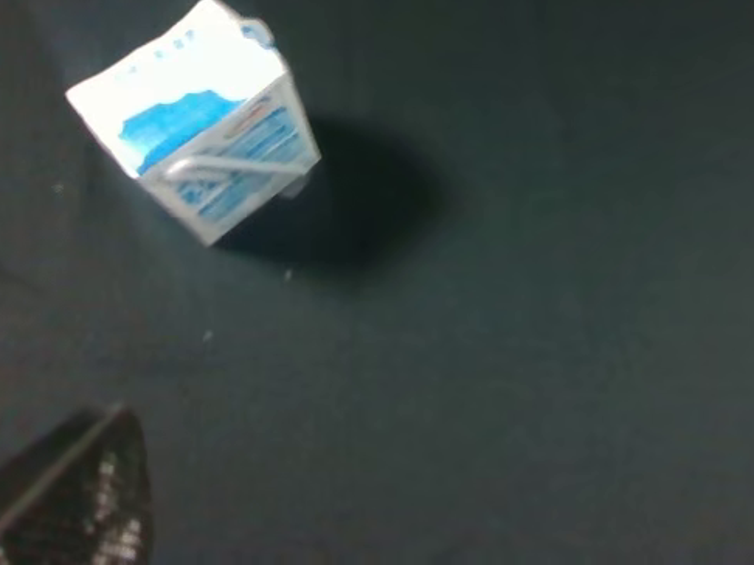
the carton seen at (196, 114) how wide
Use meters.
The span of the carton seen at (196, 114) from edge to edge is 0.064 m.

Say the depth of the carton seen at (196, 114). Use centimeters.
In this image, the depth of the carton seen at (196, 114) is roughly 32.8 cm.

